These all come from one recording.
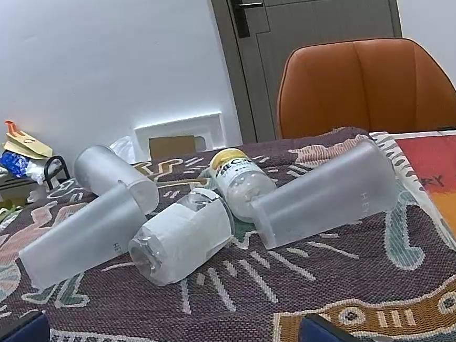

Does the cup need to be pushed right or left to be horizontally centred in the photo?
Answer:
right
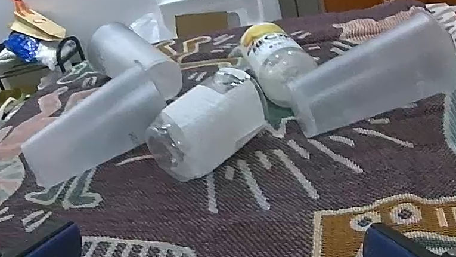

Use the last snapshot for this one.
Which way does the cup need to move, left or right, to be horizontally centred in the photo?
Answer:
left
